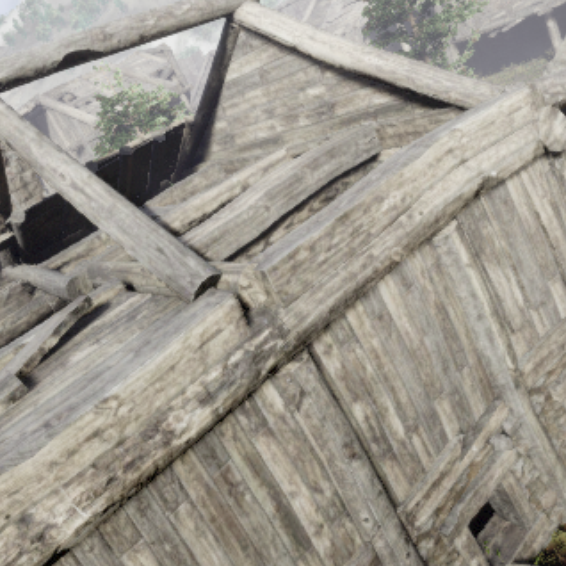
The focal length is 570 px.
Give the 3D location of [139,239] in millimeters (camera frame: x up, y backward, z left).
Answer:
(438, -5579, 1450)

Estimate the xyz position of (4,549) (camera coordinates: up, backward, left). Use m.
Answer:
(-1.83, -3.72, 1.92)

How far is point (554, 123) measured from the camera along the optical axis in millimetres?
7225

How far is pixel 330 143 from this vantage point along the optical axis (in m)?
8.67

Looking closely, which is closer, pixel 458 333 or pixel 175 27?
pixel 458 333

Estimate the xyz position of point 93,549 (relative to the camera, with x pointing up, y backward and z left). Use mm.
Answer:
(-2019, -4169, 1447)

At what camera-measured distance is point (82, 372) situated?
16.2ft

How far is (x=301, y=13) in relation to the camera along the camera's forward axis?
186 ft

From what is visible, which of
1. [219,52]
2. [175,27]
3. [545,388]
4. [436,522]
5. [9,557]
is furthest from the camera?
[219,52]

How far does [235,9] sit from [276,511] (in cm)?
827

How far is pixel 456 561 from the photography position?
6.52 m

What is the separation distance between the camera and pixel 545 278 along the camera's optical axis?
24.5 feet

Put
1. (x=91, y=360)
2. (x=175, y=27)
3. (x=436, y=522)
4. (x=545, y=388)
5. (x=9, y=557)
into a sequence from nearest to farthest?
1. (x=9, y=557)
2. (x=91, y=360)
3. (x=436, y=522)
4. (x=545, y=388)
5. (x=175, y=27)

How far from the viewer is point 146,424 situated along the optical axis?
4365mm

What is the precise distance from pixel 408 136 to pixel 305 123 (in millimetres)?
2227

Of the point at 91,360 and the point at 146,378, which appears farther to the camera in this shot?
the point at 91,360

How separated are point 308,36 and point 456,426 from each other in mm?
6100

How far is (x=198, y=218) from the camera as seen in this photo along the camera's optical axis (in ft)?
31.1

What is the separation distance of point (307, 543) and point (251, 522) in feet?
2.24

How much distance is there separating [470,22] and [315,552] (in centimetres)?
3198

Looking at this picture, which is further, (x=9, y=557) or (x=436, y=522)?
(x=436, y=522)

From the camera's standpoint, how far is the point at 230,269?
527 cm

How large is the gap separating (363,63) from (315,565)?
654 cm
